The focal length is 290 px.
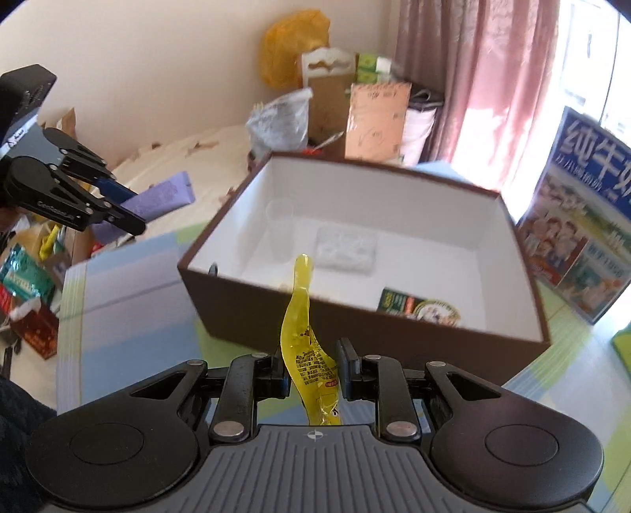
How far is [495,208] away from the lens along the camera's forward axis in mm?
346

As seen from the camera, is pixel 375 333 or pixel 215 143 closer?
pixel 375 333

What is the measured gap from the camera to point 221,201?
3.223ft

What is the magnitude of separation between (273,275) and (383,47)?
6.057 feet

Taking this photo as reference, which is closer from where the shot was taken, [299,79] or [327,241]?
[327,241]

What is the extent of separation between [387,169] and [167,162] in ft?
4.05

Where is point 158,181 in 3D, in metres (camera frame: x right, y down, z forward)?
(-0.661, -0.391, 1.114)

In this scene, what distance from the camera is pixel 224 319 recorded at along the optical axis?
10.92 inches

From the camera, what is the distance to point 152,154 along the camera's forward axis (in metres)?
1.32

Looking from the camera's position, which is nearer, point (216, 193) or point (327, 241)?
point (327, 241)

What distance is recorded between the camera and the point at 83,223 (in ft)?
0.64

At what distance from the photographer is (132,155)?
133.9cm

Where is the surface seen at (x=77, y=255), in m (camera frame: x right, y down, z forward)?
(-0.665, -0.048, 0.644)

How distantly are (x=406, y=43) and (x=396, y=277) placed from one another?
171.9cm

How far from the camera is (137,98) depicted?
1.16m

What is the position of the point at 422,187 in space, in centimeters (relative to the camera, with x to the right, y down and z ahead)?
(15.2, -11.6, 37.4)

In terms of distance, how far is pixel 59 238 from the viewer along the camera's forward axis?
0.57 m

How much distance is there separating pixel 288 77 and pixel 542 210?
135.2 centimetres

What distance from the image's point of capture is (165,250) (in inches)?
15.97

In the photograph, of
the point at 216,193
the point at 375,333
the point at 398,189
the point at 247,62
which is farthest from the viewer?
the point at 247,62

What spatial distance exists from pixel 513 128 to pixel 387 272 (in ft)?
4.15

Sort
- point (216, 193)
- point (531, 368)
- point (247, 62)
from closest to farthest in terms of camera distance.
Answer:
point (531, 368) → point (216, 193) → point (247, 62)

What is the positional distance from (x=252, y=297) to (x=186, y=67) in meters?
1.55
